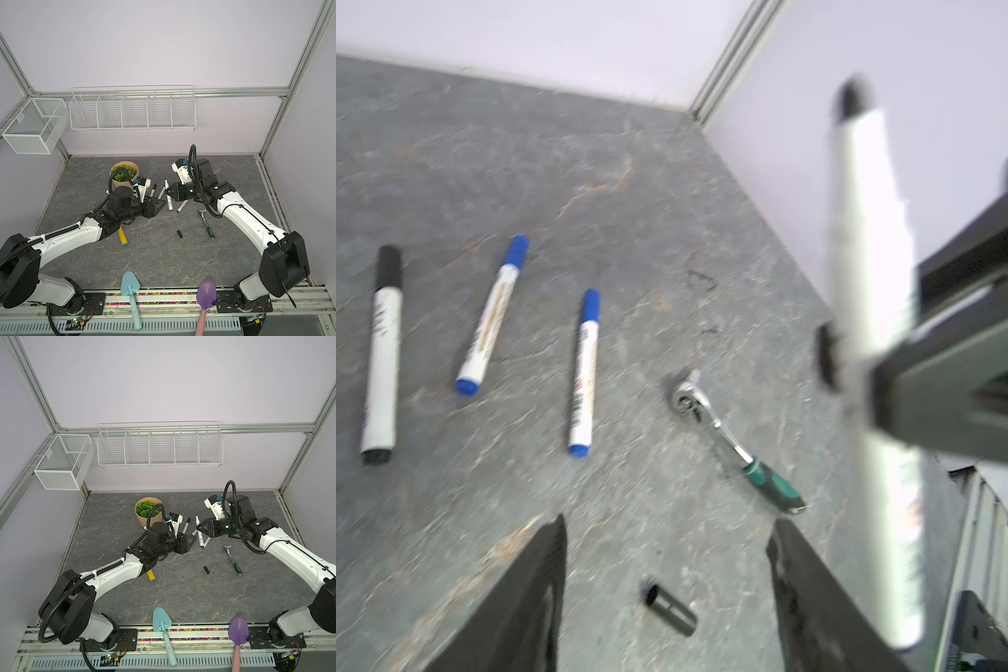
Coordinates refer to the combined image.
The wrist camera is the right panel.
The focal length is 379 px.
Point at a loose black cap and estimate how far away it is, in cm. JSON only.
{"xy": [670, 608], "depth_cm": 24.0}
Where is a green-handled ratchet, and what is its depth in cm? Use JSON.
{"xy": [740, 446], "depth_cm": 32.9}
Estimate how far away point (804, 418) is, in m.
0.421
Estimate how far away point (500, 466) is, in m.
0.239
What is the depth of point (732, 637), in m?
0.264
